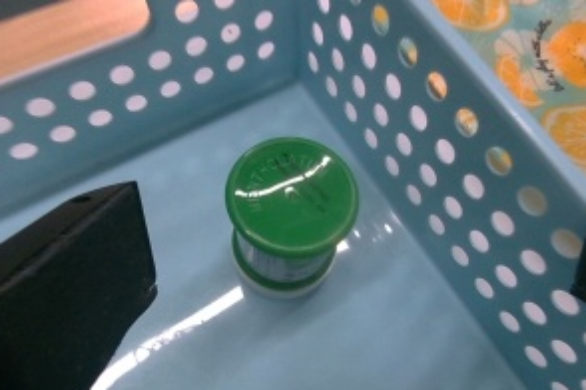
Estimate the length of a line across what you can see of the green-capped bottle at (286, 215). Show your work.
Actual span ≈ 3.7 cm
Opposite edges: (230, 215), (355, 215)
Span in pixels = 355 − 230 = 125 px
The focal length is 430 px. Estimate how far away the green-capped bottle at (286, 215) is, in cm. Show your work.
Distance = focal length × actual span / span in pixels = 430 × 3.7 / 125 = 12.7 cm
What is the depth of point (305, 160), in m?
0.134
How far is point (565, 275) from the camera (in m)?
0.125
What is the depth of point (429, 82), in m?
0.136
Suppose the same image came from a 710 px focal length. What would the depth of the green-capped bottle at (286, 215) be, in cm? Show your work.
Distance = focal length × actual span / span in pixels = 710 × 3.7 / 125 = 21.0 cm
